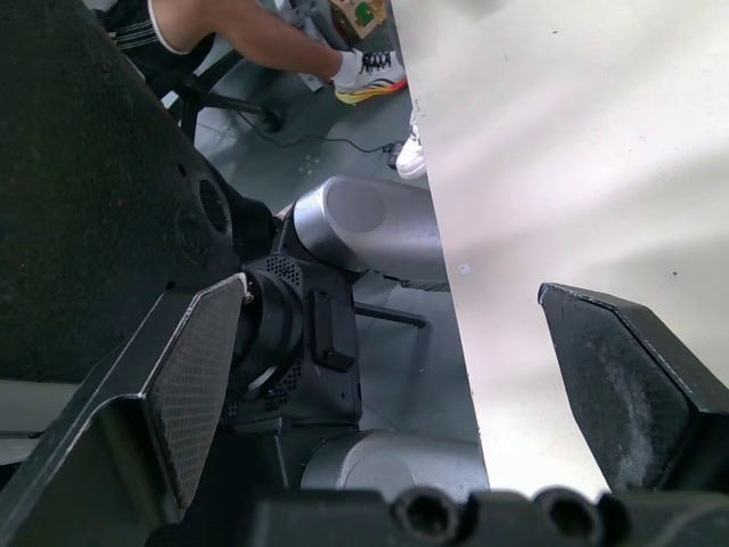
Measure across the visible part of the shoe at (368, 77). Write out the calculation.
Physical span ~ 11.4 cm
Edges: (361, 53), (374, 95)
Apparent span = sqrt((374 - 361)**2 + (95 - 53)**2) = 44 px
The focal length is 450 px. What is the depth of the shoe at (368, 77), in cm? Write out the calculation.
Depth = focal length * physical span / apparent span = 450 * 11.4 / 44 = 116.6 cm
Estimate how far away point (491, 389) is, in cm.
16.3
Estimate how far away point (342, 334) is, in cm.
35.2
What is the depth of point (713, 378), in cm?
6.4
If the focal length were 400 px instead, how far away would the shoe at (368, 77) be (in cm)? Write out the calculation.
Depth = focal length * physical span / apparent span = 400 * 11.4 / 44 = 103.6 cm
